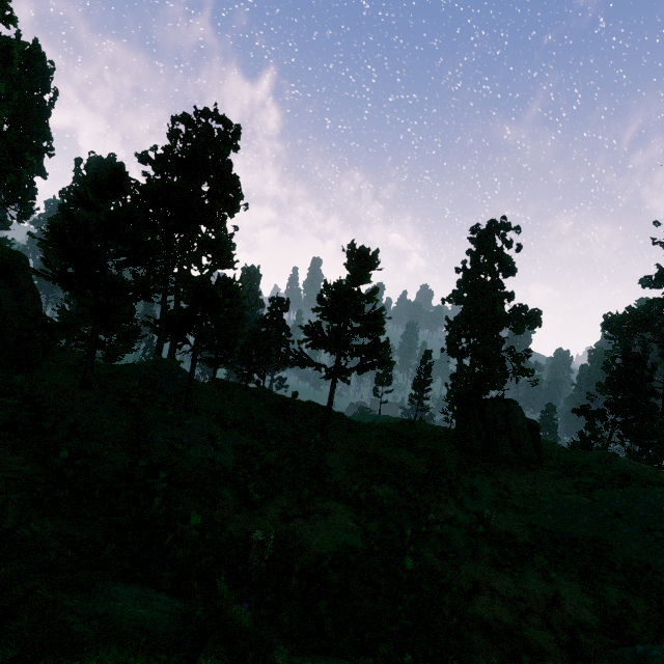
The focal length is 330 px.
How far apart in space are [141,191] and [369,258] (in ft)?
59.5

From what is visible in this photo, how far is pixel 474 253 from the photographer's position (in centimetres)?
5666

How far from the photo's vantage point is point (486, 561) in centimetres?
1004

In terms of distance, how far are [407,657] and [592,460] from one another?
763 inches

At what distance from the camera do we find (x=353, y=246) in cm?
1977

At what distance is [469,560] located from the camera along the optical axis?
988 centimetres

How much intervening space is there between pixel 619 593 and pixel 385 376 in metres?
67.4

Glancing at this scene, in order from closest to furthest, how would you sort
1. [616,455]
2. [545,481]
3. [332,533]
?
1. [332,533]
2. [545,481]
3. [616,455]

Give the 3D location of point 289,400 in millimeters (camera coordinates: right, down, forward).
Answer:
(-2863, 4702, 22625)

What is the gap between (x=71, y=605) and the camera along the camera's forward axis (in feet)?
10.1

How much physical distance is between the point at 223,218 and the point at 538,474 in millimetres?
30427

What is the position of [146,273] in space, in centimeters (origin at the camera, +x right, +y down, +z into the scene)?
(-1383, -438, 2480)

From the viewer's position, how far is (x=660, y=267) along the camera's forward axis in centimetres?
6362

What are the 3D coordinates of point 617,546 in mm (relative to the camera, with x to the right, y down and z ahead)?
(11185, 8384, 12992)

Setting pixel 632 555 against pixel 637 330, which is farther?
pixel 637 330

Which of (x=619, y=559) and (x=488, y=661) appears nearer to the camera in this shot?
(x=488, y=661)

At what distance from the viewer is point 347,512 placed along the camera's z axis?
9.68 m

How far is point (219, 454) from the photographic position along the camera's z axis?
10.6 metres

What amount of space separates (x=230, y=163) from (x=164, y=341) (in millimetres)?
22787

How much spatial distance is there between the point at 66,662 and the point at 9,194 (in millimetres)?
88430

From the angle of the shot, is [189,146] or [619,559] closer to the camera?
[619,559]

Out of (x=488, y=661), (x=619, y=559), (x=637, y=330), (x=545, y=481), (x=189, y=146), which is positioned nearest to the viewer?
(x=488, y=661)

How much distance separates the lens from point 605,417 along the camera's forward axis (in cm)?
4534
